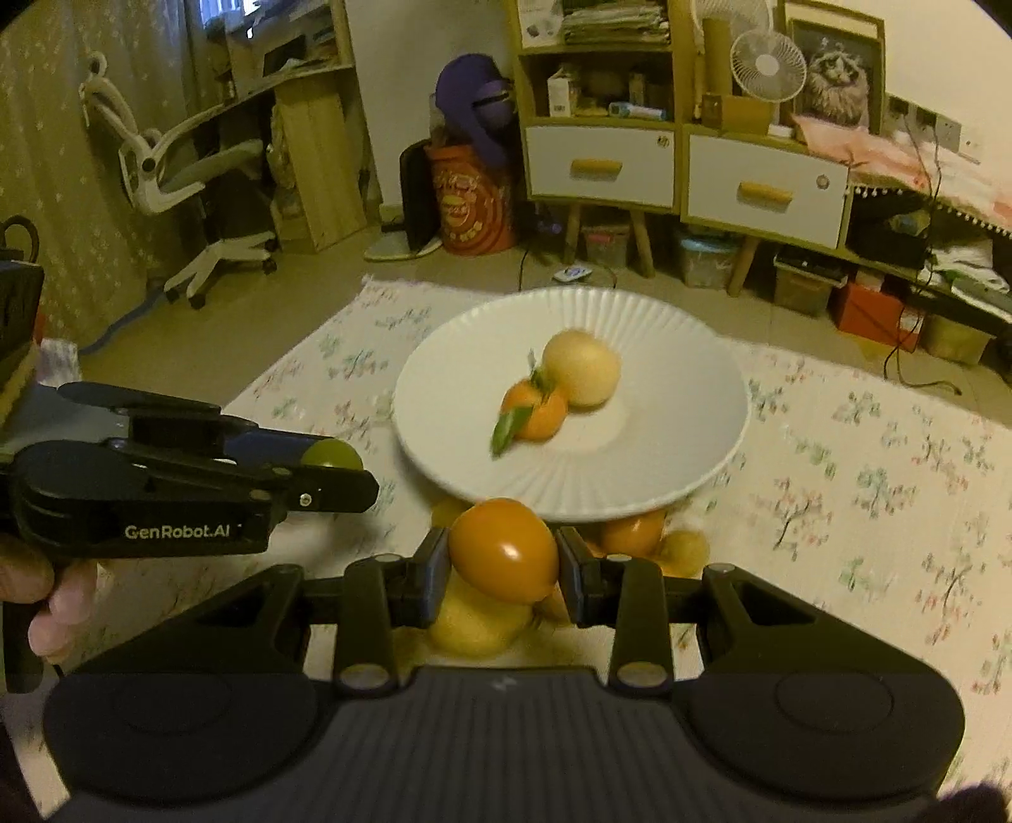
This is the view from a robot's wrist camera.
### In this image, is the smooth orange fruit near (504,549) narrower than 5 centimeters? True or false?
True.

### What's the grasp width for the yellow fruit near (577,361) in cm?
5.1 centimeters.

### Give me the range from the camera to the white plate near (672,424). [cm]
26.8 centimeters.

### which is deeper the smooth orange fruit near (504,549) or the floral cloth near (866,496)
The floral cloth.

